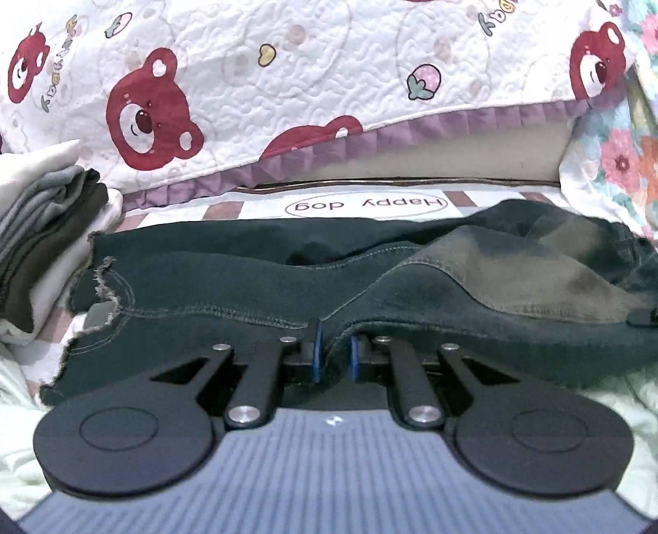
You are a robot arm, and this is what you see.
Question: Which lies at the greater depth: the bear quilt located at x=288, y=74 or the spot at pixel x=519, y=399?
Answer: bear quilt located at x=288, y=74

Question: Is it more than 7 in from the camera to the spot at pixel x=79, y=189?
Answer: Yes.

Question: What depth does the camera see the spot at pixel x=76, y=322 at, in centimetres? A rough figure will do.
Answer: 29

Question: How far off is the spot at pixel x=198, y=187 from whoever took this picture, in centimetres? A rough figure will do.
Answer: 55

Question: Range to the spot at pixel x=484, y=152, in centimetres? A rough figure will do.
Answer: 56

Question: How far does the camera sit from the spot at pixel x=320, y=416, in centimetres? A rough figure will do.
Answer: 6

